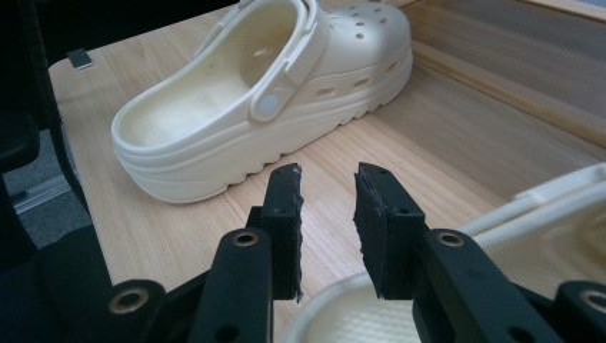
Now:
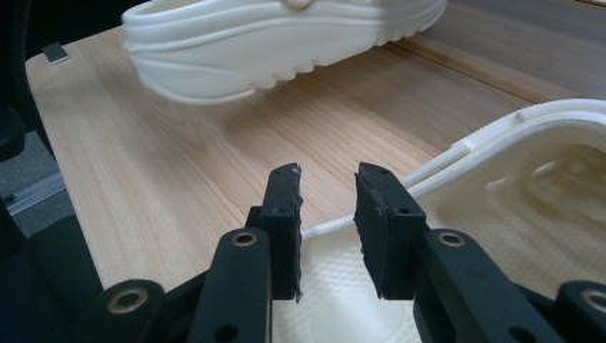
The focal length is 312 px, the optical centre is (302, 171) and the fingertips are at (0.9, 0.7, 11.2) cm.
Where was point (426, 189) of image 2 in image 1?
[487, 242]
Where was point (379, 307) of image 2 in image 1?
out of view
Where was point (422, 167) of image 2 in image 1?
[483, 218]
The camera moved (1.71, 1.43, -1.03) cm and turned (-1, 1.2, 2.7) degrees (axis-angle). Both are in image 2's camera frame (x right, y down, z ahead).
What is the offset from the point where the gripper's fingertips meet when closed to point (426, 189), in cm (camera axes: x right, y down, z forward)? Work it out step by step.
Match in image 1: (487, 242)
Lens distortion: small
Corrected for the turn = (487, 242) rotated by (1, -1.2, -2.7) degrees = (481, 227)
Shift in x = 481 - 426 = 55 px
Pixels from centre = 481 - 302 = 179 px
Depth = (focal length * move right - pixels from centre * move ahead) / shift = (312 * 1.71 - 179 * (-1.03)) / 55 = (533.52 - (-184.37)) / 55 = 717.89 / 55 = 13.1 cm
Right of the camera = (x - centre x) * depth / focal length = (426 - 302) * 13.1 / 312 = 5.2 cm
Down from the camera = (y - centre y) * depth / focal length = (189 - 171) * 13.1 / 312 = 0.8 cm
From the fingertips = (right, down, depth) - fingertips = (5.2, 0.8, 13.1) - (0.9, 0.7, 11.2) = (4.3, 0.1, 1.9) cm
Is that point where the fingertips would close? no
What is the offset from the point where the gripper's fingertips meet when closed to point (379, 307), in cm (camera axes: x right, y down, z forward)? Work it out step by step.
Match in image 1: out of view, so can't triangulate
Estimated depth: about 15.3 cm
Right of the camera = (x - centre x) * depth / focal length = (379 - 302) * 15.3 / 312 = 3.8 cm
Down from the camera = (y - centre y) * depth / focal length = (307 - 171) * 15.3 / 312 = 6.7 cm
From the fingertips = (right, down, depth) - fingertips = (3.8, 6.7, 15.3) - (0.9, 0.7, 11.2) = (2.9, 6.0, 4.1) cm
Is that point where the fingertips would close? no
